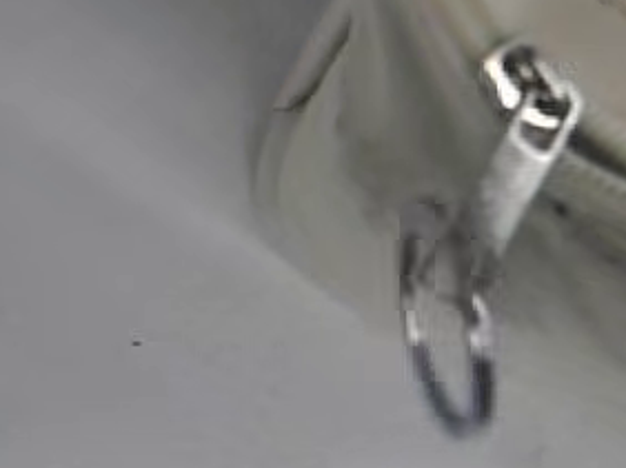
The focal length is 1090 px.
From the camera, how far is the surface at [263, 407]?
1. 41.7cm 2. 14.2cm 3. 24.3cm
3
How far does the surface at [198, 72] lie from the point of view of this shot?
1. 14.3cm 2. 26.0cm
2
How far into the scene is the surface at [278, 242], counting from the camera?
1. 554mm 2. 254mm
2
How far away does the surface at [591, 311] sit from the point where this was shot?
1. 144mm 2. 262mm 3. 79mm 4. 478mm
1
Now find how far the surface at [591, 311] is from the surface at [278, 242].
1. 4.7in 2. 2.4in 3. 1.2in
1
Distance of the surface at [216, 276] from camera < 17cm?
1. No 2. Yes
1
